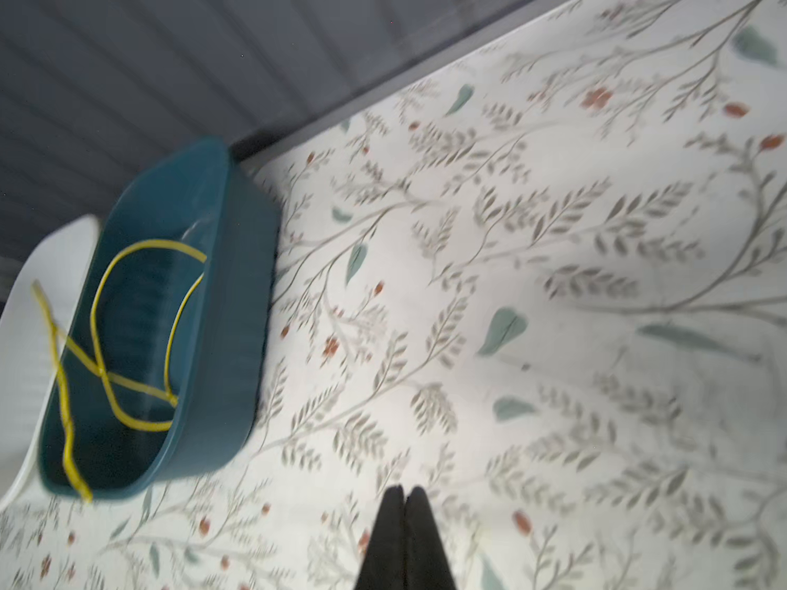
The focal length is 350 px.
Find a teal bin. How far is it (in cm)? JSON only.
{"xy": [192, 201], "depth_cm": 33.3}
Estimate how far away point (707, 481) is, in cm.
14.0
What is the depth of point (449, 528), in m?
0.178
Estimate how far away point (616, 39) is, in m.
0.216
